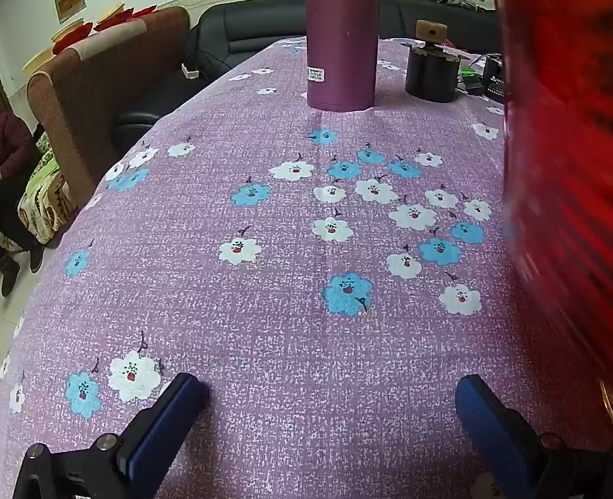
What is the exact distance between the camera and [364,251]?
14.8 centimetres

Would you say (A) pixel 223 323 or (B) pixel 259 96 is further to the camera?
(B) pixel 259 96

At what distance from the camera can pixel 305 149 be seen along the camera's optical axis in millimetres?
210

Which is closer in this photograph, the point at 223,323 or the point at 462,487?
the point at 462,487

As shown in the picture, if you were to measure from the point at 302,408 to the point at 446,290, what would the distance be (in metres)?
0.085

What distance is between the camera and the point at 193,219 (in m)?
0.167

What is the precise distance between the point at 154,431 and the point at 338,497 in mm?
65

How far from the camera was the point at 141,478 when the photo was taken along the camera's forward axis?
52mm

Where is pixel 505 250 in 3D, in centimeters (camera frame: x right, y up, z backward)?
(11.2, 0.3, -14.4)

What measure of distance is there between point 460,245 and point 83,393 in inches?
8.06

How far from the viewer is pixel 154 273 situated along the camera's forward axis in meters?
0.142

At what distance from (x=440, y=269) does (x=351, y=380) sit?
0.235 feet

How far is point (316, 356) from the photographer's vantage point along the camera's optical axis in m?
0.114

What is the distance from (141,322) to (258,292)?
0.059 meters

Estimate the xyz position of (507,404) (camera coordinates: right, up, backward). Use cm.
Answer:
(8.3, -6.2, -9.2)

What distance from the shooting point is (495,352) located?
108mm

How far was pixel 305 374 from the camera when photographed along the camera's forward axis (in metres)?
0.109

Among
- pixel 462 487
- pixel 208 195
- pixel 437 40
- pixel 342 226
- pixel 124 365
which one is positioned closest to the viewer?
pixel 462 487

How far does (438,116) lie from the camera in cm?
24.9

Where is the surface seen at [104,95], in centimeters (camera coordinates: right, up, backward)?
(-81.8, 64.9, -89.5)

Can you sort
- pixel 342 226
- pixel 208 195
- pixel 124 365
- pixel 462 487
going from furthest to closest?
pixel 208 195 > pixel 342 226 > pixel 124 365 > pixel 462 487

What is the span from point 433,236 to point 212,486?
0.157 metres

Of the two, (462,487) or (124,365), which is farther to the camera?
(124,365)
